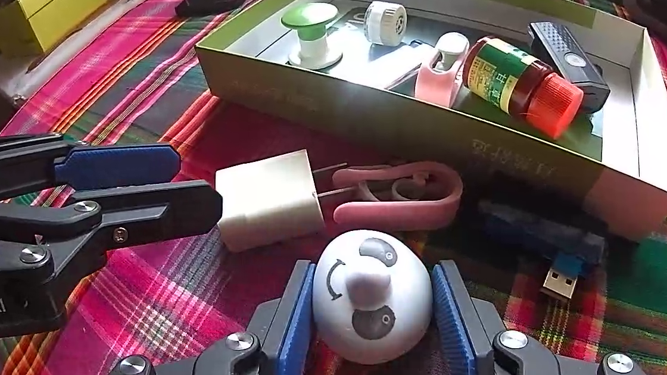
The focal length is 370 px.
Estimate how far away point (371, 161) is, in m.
0.164
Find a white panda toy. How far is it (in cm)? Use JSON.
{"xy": [372, 296], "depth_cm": 10.1}
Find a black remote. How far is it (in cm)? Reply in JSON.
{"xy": [554, 46], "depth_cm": 17.9}
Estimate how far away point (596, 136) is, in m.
0.165
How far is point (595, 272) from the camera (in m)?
0.122
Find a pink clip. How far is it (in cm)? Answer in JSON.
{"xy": [402, 210], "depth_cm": 13.0}
